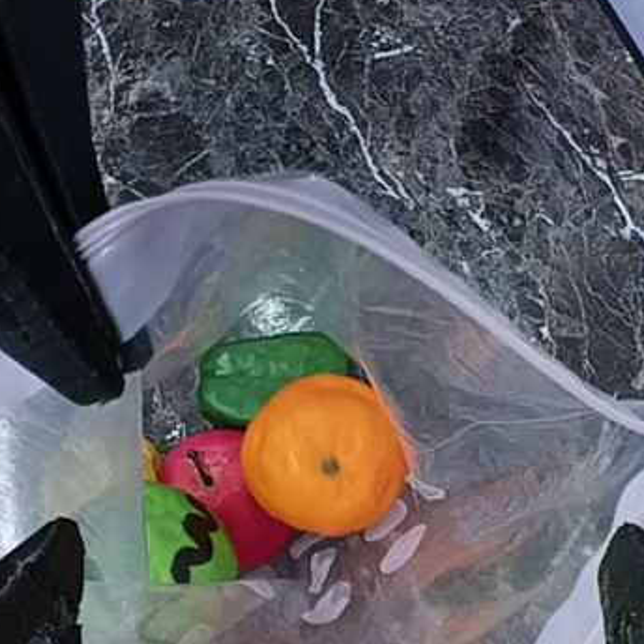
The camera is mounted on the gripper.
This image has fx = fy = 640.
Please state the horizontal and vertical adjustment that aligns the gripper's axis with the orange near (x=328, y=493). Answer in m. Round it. left by 0.01, down by 0.13
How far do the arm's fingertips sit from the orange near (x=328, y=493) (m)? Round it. 0.18
